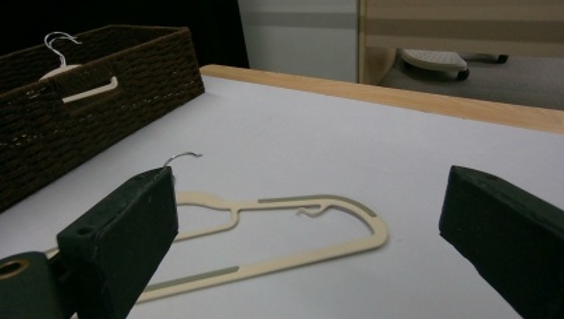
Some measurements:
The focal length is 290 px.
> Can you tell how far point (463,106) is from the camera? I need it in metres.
From the lens, point (463,106) is about 0.425 m away.
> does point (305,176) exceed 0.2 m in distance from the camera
Yes
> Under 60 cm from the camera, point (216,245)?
Yes
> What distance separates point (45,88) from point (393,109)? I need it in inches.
Point (393,109) lies at a distance from point (45,88) of about 18.0 in.
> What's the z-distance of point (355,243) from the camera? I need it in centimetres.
Looking through the camera, point (355,243) is about 25.0 cm away.
